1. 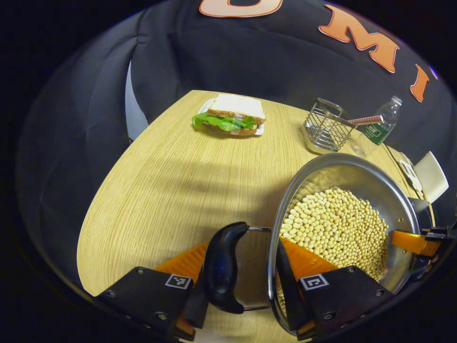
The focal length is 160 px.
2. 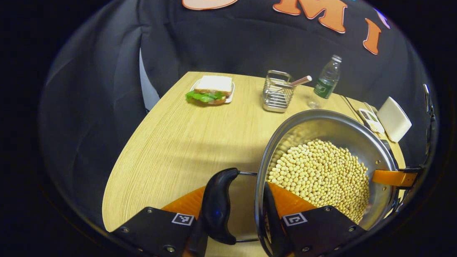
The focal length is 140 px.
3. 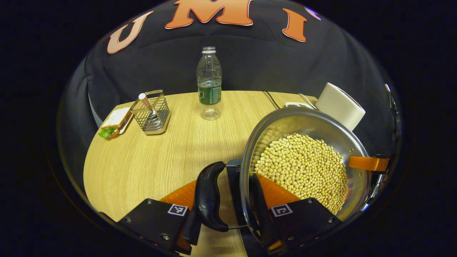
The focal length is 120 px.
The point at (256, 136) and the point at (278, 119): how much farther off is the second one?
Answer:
2.3 cm
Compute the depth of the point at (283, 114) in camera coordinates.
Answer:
15.1 cm
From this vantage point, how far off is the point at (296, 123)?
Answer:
17.0 cm
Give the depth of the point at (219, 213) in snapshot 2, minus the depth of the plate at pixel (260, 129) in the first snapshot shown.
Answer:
-17.9 cm
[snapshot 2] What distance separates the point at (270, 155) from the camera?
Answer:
12.1 cm
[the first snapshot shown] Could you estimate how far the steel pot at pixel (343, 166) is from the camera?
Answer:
14.8 cm
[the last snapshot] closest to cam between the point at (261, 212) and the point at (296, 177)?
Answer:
the point at (261, 212)
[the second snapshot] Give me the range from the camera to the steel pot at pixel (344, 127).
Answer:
15.6 cm
